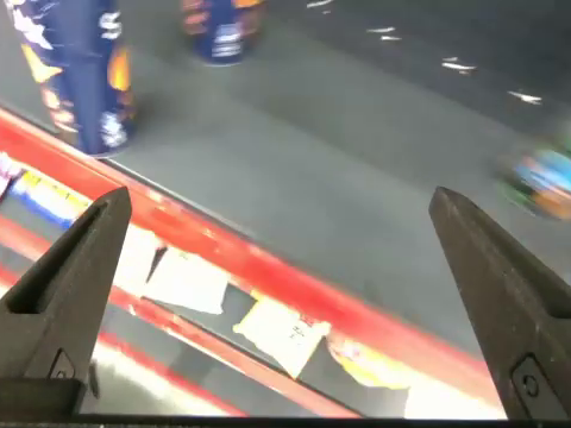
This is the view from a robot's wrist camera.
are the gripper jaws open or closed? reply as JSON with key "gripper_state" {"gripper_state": "open"}
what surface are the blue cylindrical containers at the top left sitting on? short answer A dark grey shelf
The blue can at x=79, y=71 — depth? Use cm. roughly 25.6 cm
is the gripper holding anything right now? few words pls No, nothing between the fingers
